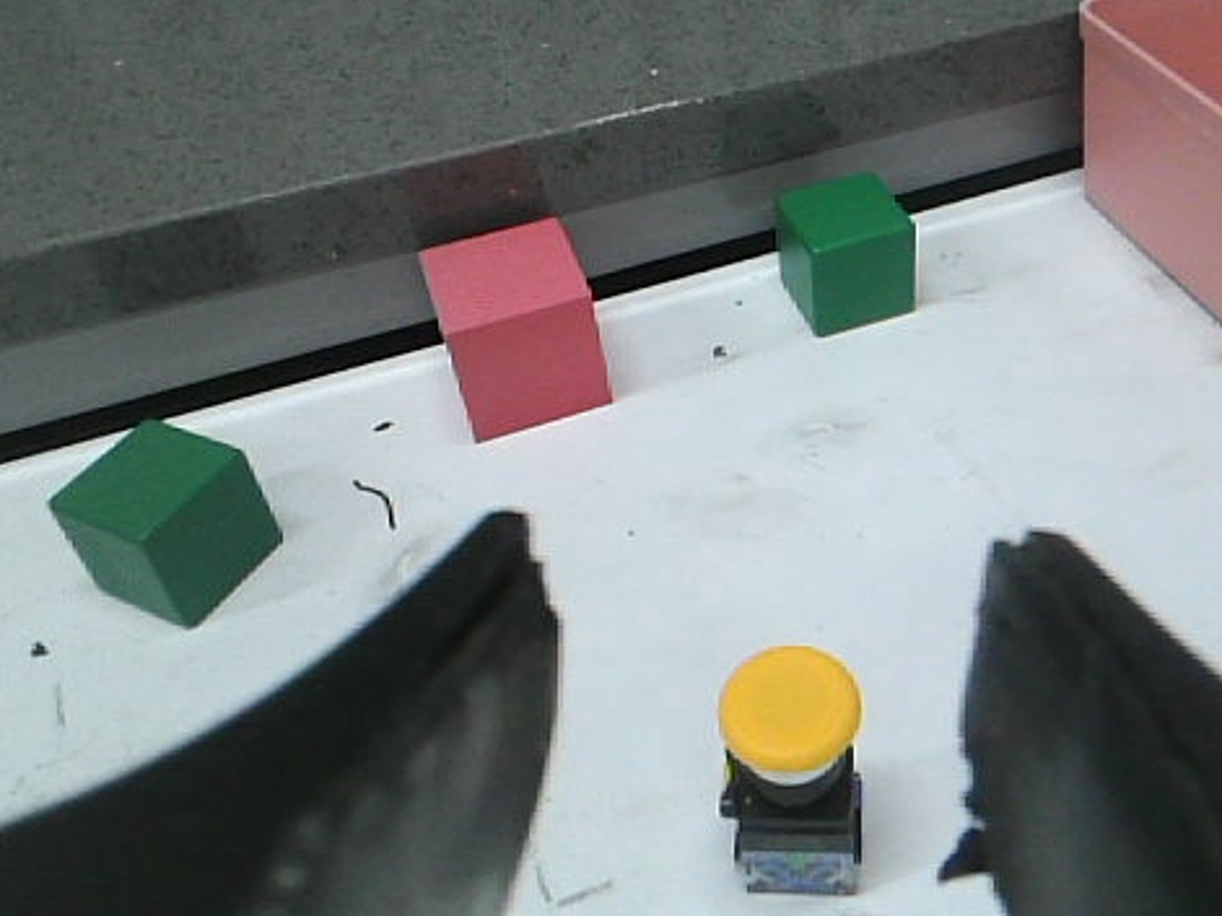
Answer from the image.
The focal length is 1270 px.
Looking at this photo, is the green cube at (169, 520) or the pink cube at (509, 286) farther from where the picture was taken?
the pink cube
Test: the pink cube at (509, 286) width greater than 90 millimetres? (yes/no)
no
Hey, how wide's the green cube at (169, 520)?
70 millimetres
